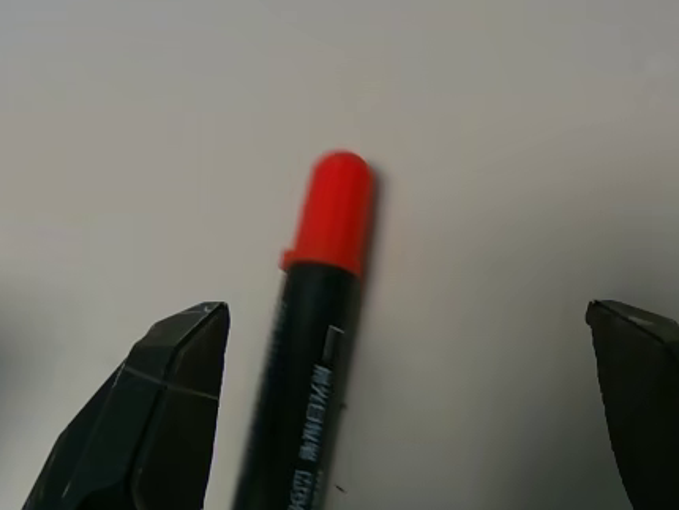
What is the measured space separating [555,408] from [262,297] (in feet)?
0.25

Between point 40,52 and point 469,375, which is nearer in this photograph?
point 469,375

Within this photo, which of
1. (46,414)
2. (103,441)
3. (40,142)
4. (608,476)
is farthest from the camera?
(40,142)

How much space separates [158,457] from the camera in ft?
0.26

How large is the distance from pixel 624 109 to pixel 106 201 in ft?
0.48

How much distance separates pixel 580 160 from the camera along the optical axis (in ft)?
0.52

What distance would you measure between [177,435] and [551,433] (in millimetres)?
85

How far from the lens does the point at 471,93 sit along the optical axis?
0.570ft

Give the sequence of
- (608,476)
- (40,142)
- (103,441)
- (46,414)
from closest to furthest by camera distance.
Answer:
(103,441) → (608,476) → (46,414) → (40,142)

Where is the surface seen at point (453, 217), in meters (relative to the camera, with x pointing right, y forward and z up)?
(0.029, 0.159, 0.010)

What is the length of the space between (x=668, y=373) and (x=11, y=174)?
7.30 inches

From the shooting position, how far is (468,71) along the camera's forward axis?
0.18 m

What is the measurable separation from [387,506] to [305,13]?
147 mm

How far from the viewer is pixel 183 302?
16.4 cm

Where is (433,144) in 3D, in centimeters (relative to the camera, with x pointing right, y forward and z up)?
(2.6, 16.9, 3.0)

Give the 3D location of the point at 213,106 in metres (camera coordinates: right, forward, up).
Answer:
(-0.037, 0.189, 0.044)

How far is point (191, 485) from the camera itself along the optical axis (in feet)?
0.30

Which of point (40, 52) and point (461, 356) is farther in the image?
point (40, 52)

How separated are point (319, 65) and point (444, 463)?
0.390 ft

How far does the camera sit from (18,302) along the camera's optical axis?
0.568 ft

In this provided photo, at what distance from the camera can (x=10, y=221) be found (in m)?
0.18

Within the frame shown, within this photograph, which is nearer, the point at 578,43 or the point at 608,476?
the point at 608,476

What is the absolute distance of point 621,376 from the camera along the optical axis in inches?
4.09
